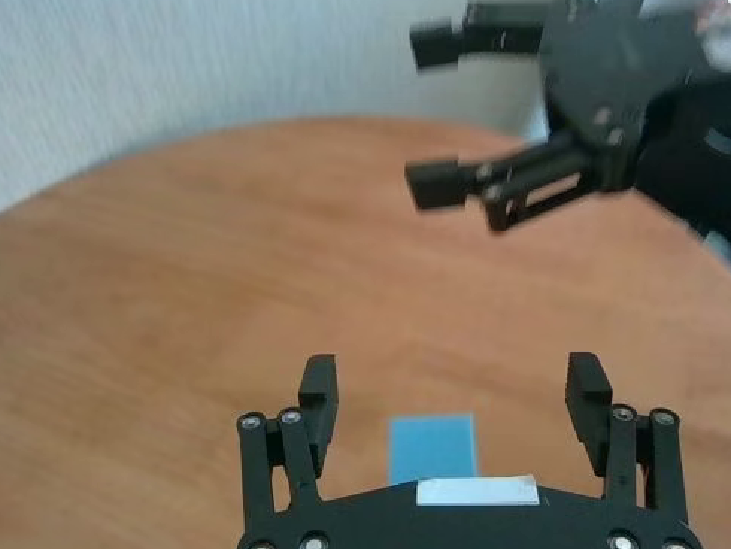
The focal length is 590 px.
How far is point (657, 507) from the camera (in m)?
0.116
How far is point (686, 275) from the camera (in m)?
0.382
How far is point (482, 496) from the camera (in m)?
0.113
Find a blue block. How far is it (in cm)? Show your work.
Pixel: (430, 446)
Edge pixels: (389, 451), (474, 446)
Apparent span = √((474 − 389)² + (451 − 446)²) = 85 px
Actual span ≈ 2.9 cm
Depth = focal length × actual span / apparent span = 590 × 2.9 / 85 = 20.1 cm
